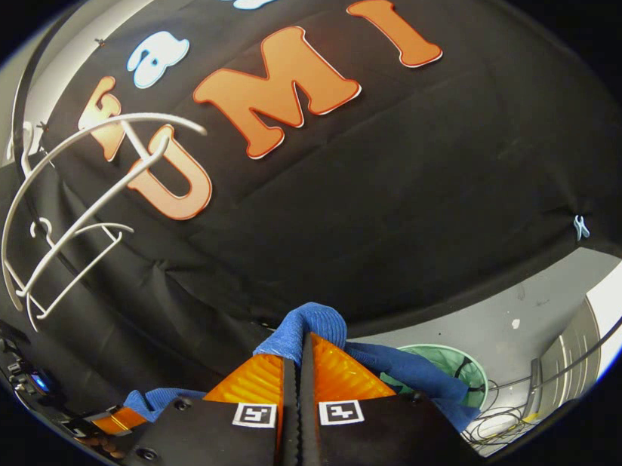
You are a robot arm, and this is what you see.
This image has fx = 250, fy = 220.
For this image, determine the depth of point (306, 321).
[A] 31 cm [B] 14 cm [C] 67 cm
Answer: B
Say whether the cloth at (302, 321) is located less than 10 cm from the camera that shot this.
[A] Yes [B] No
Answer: B
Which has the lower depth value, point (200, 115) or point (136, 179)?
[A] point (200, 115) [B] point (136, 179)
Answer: A
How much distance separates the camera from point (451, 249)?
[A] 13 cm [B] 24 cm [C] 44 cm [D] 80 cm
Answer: D
